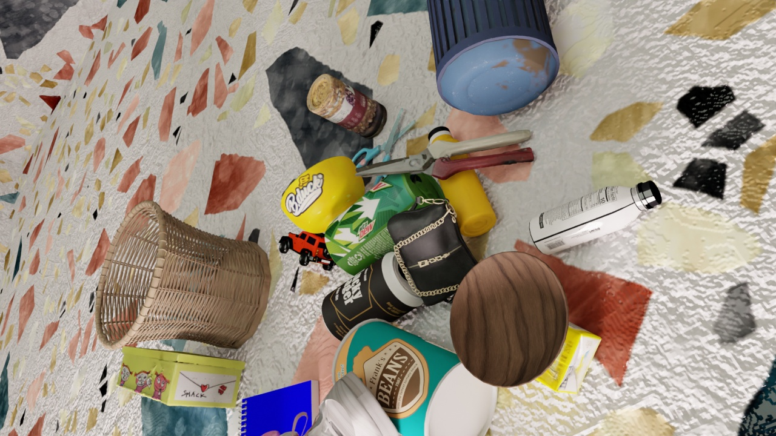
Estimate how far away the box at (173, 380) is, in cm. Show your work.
Opposite edges: (119, 371), (239, 387)
Actual span ~ 20.0 cm
Span in the image = sqrt((239 - 119)**2 + (387 - 371)**2) = 121 px
Focal length ~ 560 px
Depth = focal length * actual span / span in the image = 560 * 20.0 / 121 = 92.6 cm
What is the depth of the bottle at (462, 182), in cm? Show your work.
Opposite edges: (435, 127), (483, 234)
Actual span ~ 13.5 cm
Span in the image = sqrt((483 - 435)**2 + (234 - 127)**2) = 117 px
Depth = focal length * actual span / span in the image = 560 * 13.5 / 117 = 64.6 cm
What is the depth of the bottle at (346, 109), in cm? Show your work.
Opposite edges: (309, 88), (384, 125)
Actual span ~ 11.8 cm
Span in the image = sqrt((384 - 309)**2 + (125 - 88)**2) = 84 px
Depth = focal length * actual span / span in the image = 560 * 11.8 / 84 = 78.7 cm
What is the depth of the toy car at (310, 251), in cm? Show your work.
Opposite edges: (278, 248), (332, 258)
Actual span ~ 8.0 cm
Span in the image = sqrt((332 - 278)**2 + (258 - 248)**2) = 55 px
Depth = focal length * actual span / span in the image = 560 * 8.0 / 55 = 81.5 cm
